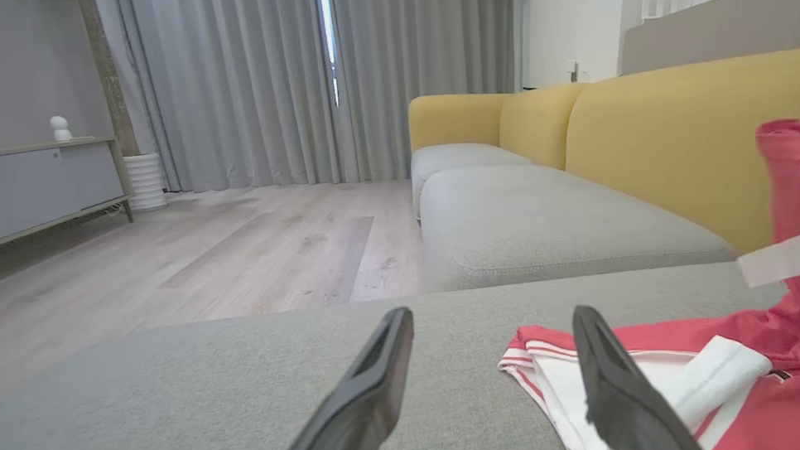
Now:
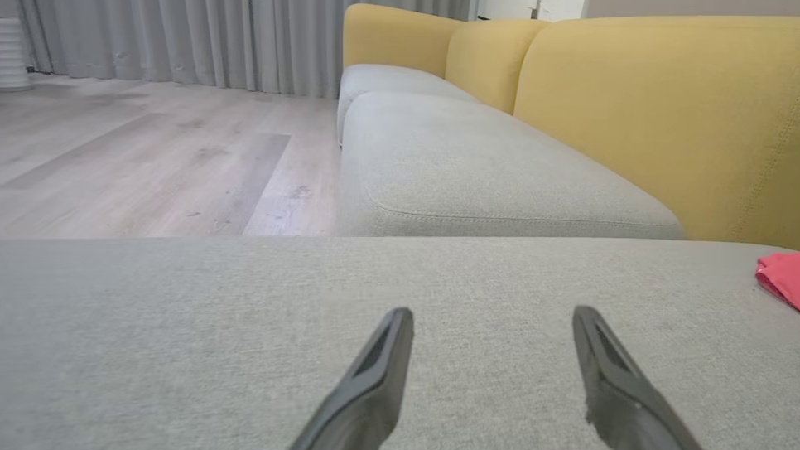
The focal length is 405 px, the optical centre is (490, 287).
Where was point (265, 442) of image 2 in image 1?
[429, 409]
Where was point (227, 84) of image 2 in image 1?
[317, 180]
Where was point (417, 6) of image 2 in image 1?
[469, 87]
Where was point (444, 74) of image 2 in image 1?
[499, 142]
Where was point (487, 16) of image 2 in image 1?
[531, 85]
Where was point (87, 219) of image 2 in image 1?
[228, 305]
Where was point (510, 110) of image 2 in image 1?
[562, 166]
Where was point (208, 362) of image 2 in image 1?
hidden
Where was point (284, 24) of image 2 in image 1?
[359, 123]
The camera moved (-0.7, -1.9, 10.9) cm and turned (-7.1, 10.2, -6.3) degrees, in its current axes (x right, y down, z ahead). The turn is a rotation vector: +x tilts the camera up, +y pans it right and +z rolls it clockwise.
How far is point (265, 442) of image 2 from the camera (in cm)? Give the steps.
In image 1: (429, 409)
Lens distortion: small
Without the rotation = (429, 409) rotated by (7.1, -10.2, 6.3) degrees = (345, 349)
Parallax in y = 349 - 442 = -93 px
Pixels from centre = 349 - 287 = 62 px
Depth = (focal length · move down - pixels from centre · move ahead) / parallax = (405 · (-1.9) - 62 · 10.9) / (-93) = (-769.5 - 675.8) / (-93) = -1445.3 / (-93) = 15.5 cm
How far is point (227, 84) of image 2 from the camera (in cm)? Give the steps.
In image 1: (317, 180)
Lens distortion: small
Without the rotation = (317, 180) rotated by (7.1, -10.2, 6.3) degrees = (231, 84)
Parallax in x = 231 - 227 = 4 px, too small to triangulate
Estimated depth ≈ 288.9 cm
